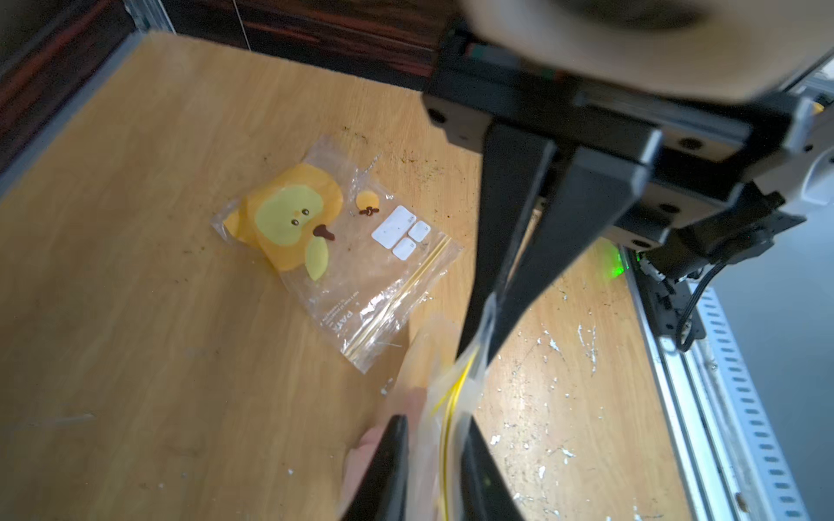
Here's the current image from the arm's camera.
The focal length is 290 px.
- width of the limp bag @ column 357, row 255 in scene: 20.4cm.
- the limp bag @ column 357, row 255 z distance from camera: 32.9cm.
